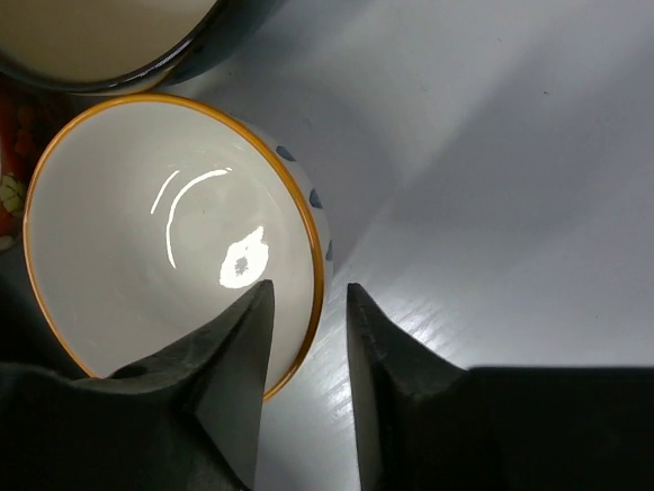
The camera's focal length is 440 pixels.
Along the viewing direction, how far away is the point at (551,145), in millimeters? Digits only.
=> 153
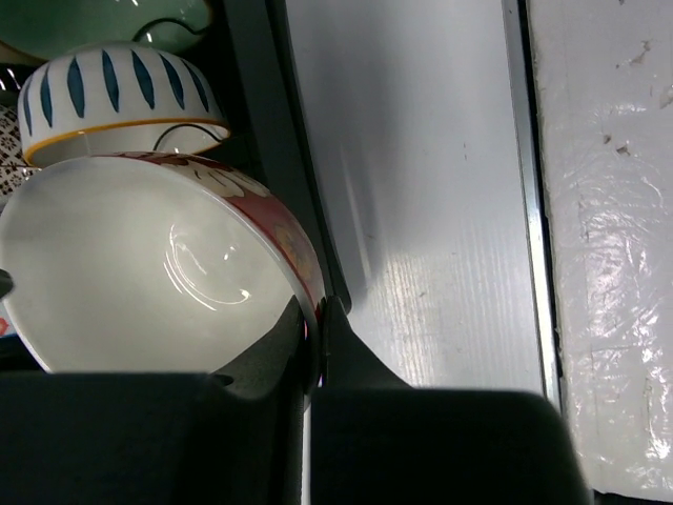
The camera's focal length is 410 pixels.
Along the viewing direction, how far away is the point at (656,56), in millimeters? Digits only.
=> 236
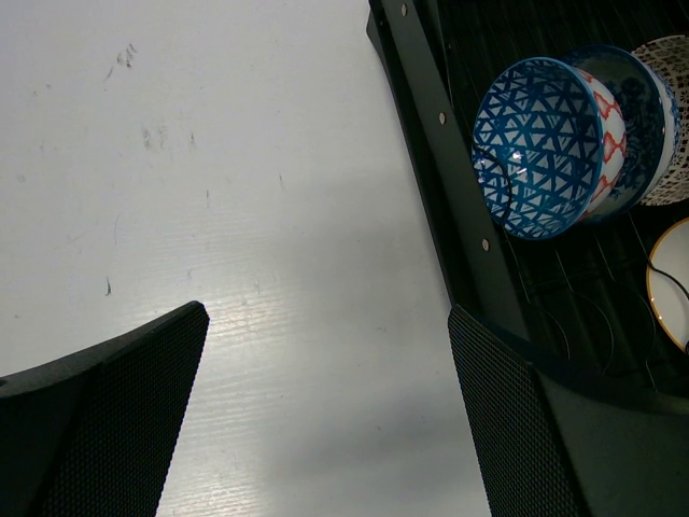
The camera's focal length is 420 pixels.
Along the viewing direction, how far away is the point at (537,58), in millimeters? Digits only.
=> 256
